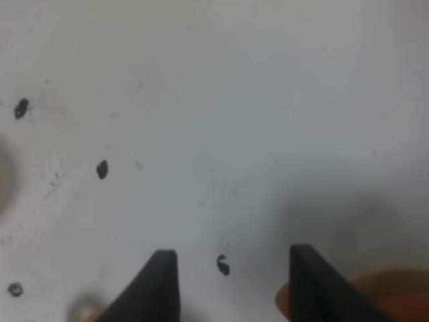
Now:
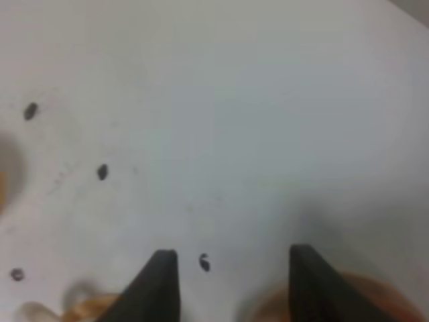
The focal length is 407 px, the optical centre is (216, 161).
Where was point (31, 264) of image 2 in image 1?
[30, 277]
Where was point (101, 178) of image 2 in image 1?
[101, 176]
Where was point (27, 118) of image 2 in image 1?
[17, 116]
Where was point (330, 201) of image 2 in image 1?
[364, 185]
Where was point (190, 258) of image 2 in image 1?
[206, 260]
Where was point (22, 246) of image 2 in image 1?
[19, 257]
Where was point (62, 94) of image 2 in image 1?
[53, 87]
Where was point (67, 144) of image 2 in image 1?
[62, 141]
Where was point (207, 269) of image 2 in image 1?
[226, 272]
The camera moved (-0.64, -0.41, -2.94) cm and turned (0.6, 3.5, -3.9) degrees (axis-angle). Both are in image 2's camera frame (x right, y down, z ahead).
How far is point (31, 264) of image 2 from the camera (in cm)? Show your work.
Same point in image 1: (30, 277)
Lens distortion: small
With the camera's turn undone = (30, 277) rotated by (-0.6, -3.5, 3.9) degrees = (-10, 271)
Disparity in x = -10 - 31 = -41 px
Pixels from centre = -10 - 216 = -226 px
Depth = (focal length · move right - pixels from centre · move ahead) / disparity = (407 · (-0.64) - (-226) · (-2.94)) / (-41) = (-260.48 - 664.44) / (-41) = -924.92 / (-41) = 22.6 cm
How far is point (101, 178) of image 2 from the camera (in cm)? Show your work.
Same point in image 1: (101, 176)
Lens distortion: small
With the camera's turn undone = (101, 176) rotated by (-0.6, -3.5, 3.9) degrees = (73, 172)
Disparity in x = 73 - 101 = -28 px
Pixels from centre = 73 - 216 = -143 px
Depth = (focal length · move right - pixels from centre · move ahead) / disparity = (407 · (-0.64) - (-143) · (-2.94)) / (-28) = (-260.48 - 420.42) / (-28) = -680.9 / (-28) = 24.3 cm
